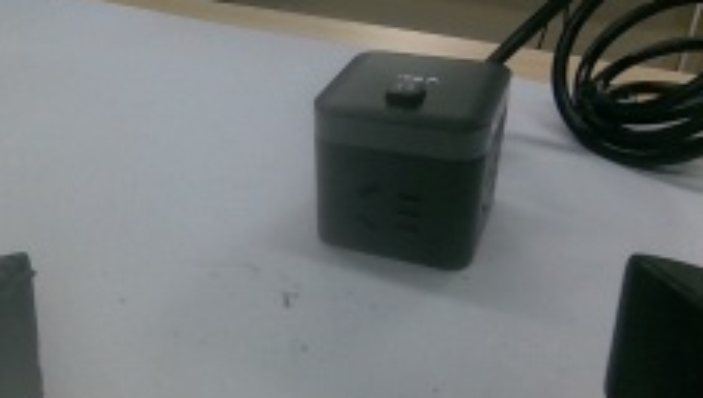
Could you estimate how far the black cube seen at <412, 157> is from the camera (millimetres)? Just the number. 227
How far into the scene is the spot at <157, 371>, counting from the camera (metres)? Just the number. 0.202
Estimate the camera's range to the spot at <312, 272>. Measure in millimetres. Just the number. 245
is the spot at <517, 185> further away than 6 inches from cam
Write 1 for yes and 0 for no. 1
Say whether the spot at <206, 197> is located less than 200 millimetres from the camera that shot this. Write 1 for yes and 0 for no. 0
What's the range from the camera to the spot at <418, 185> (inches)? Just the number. 9.1
